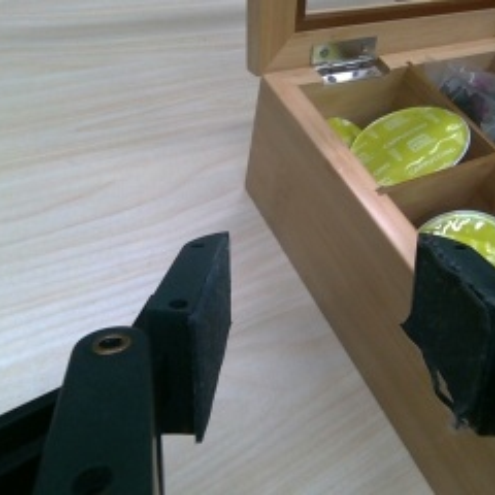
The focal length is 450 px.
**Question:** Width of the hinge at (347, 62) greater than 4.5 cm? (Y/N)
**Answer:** N

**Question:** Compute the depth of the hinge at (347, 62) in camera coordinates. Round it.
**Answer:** 0.22 m

